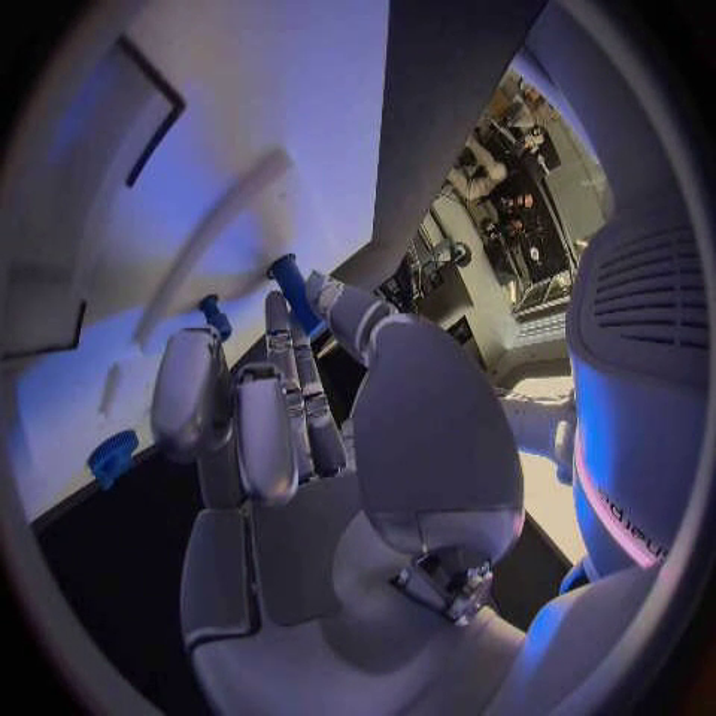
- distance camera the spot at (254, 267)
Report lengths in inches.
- In camera coordinates, the spot at (254, 267) has a depth of 4.1 inches.
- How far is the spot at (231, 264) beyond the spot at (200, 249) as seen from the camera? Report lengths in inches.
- Along the optical axis, the spot at (231, 264) is offset behind the spot at (200, 249) by 0.9 inches.
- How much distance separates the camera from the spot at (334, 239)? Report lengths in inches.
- The range from the camera to the spot at (334, 239) is 6.1 inches.
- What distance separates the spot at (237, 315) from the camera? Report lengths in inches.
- The distance between the camera and the spot at (237, 315) comes out to 5.4 inches.
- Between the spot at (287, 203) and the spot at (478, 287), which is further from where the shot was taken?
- In terms of distance to the camera, between the spot at (478, 287) and the spot at (287, 203) the larger belongs to the spot at (478, 287).
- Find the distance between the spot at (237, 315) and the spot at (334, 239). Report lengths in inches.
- Going straight from the spot at (237, 315) to the spot at (334, 239) covers 3.6 inches.
